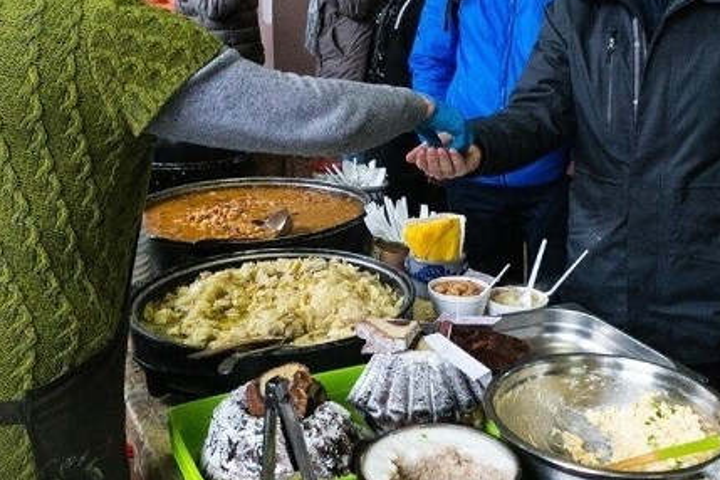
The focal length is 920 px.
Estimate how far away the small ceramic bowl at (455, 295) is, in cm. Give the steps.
Edge pixels: (427, 289), (490, 289)
Physical span ≈ 13.9 cm
Span in the image = 490 − 427 = 63 px
Depth = focal length × physical span / span in the image = 920 × 13.9 / 63 = 203.0 cm
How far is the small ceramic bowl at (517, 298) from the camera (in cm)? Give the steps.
Edge pixels: (487, 305), (547, 296)
Physical span ≈ 13.9 cm
Span in the image = √((547 − 487)² + (305 − 296)²) = 61 px
Depth = focal length × physical span / span in the image = 920 × 13.9 / 61 = 209.6 cm
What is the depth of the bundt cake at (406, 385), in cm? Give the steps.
Edge pixels: (347, 398), (481, 384)
Physical span ≈ 22.2 cm
Span in the image = √((481 − 347)² + (398 − 384)²) = 135 px
Depth = focal length × physical span / span in the image = 920 × 22.2 / 135 = 151.3 cm
